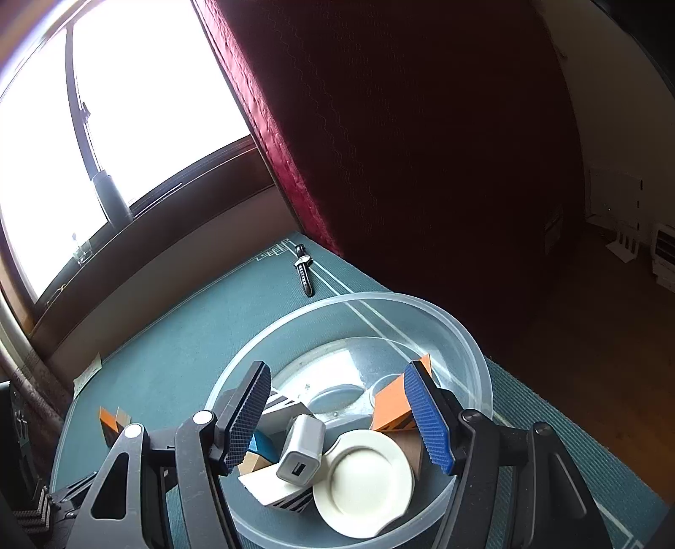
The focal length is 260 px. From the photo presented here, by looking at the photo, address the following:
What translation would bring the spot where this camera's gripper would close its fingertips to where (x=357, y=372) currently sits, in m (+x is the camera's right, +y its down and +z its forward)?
(0.015, 0.029, 0.092)

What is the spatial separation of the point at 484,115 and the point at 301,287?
59.5 cm

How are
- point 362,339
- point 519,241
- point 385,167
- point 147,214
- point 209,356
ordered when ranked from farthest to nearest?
point 519,241 → point 147,214 → point 385,167 → point 209,356 → point 362,339

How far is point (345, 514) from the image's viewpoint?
0.110 meters

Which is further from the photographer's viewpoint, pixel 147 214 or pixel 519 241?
pixel 519 241

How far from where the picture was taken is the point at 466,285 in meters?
0.588

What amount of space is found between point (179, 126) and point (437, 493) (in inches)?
36.20

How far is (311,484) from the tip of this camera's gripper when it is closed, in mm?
82

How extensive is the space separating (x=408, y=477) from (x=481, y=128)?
677 mm

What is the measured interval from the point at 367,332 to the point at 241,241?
0.476 m

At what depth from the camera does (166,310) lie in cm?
57.2

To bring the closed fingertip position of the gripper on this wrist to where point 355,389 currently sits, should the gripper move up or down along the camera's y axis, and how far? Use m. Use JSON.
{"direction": "down", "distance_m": 0.039}

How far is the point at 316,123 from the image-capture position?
342 mm

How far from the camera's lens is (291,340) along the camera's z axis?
263mm

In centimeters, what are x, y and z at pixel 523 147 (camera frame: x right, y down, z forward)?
(55.0, -44.8, 53.5)

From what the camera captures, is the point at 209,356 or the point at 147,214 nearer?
the point at 209,356

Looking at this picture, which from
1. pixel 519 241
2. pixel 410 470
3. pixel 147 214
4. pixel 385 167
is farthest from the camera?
pixel 519 241

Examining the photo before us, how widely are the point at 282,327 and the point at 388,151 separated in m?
0.348

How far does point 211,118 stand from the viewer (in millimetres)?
571

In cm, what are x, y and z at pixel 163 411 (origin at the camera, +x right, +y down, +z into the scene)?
(-22.9, 14.8, 25.9)

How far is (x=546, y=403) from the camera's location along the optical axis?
0.127 metres

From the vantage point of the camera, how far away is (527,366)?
0.685 m

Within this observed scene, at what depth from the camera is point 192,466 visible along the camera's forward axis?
0.050 metres

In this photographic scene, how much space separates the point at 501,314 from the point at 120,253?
111.1cm

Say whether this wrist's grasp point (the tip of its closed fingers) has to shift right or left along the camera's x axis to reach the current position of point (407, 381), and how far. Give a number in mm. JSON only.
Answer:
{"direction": "right", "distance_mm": 30}

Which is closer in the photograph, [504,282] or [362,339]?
[362,339]

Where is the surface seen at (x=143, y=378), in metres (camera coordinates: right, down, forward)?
(-0.337, 0.139, 0.338)
